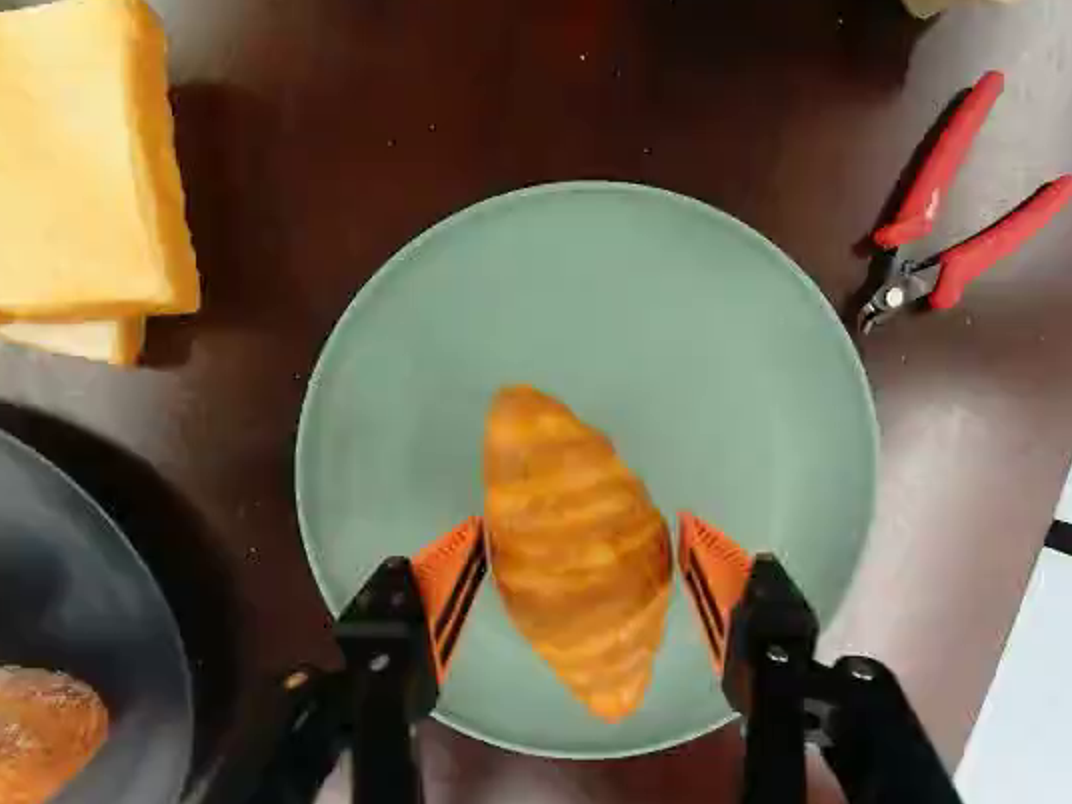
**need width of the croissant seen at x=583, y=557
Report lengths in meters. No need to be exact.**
0.06 m

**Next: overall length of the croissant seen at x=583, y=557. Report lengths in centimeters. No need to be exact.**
11 cm

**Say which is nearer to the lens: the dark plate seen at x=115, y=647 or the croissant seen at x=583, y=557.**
The croissant

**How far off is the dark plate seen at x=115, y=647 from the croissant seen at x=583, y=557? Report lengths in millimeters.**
242 mm

